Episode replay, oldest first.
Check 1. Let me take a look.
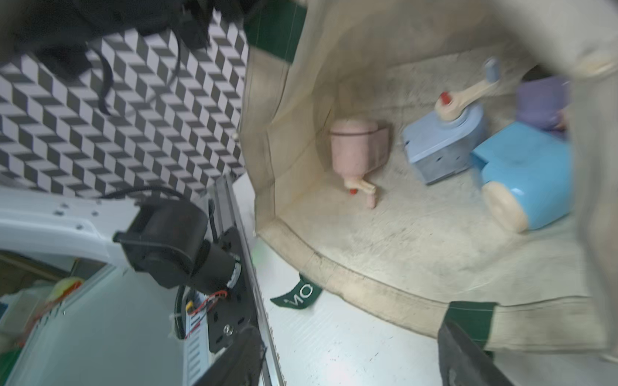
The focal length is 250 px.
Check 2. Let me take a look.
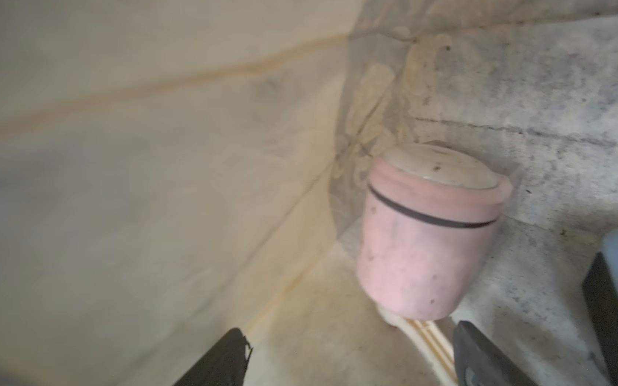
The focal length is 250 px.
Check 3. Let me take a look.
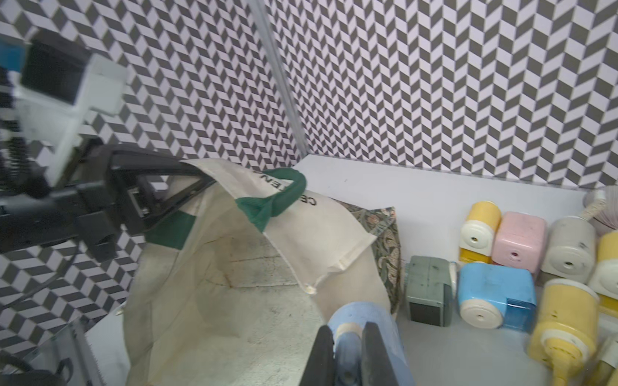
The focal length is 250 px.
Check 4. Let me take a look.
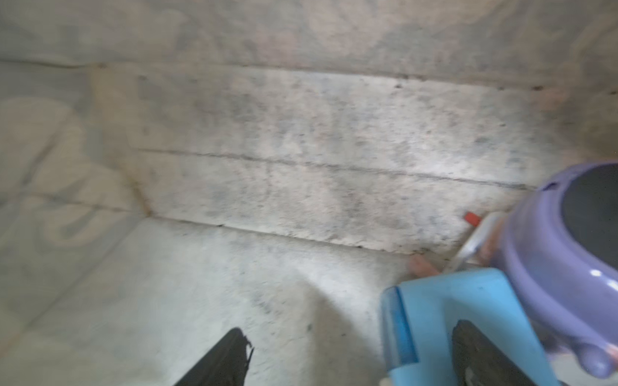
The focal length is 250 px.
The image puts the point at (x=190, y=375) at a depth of 7.0 cm.
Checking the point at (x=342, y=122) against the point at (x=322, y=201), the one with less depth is the point at (x=342, y=122).
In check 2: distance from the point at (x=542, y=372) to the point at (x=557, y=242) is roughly 6.9 cm
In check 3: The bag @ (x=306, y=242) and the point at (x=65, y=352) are 56.0 cm apart.
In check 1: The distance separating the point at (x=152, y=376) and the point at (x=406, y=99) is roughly 47.0 cm.
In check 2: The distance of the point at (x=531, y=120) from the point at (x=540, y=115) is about 0.5 cm.
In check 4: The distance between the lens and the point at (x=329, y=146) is 15.0 cm.
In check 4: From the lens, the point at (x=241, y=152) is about 16.9 cm away.
